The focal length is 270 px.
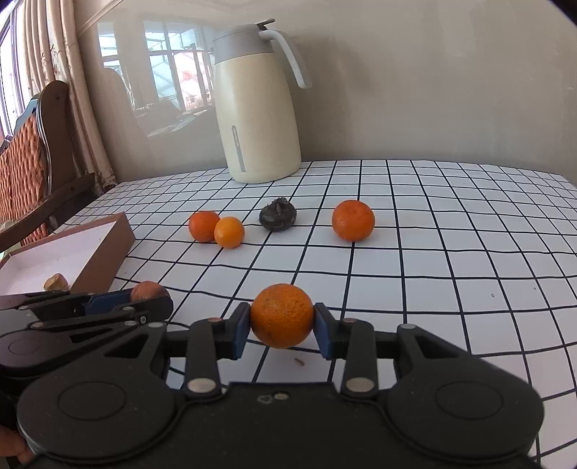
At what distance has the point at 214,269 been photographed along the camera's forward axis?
27.1 centimetres

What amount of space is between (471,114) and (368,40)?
23.8cm

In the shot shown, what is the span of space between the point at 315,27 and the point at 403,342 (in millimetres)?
532

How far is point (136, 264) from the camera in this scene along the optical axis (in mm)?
305

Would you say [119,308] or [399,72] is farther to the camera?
[399,72]

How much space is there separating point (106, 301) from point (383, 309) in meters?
0.21

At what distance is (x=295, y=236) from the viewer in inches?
11.74

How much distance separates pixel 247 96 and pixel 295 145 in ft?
0.39

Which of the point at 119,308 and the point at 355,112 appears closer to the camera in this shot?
the point at 119,308

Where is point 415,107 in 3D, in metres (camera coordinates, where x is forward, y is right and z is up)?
(0.410, 0.249, 0.257)

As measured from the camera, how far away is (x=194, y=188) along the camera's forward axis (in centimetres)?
49.7

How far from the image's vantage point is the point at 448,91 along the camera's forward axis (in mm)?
369

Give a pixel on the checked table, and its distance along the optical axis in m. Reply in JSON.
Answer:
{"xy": [450, 271], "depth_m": 0.207}

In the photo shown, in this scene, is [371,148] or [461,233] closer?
[461,233]

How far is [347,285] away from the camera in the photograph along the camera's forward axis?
0.22 m

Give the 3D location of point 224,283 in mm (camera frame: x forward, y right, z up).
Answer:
(250, -54, -36)

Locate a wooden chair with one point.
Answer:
(39, 158)

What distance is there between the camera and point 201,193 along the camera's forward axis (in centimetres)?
46.2

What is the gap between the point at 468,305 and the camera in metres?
0.17
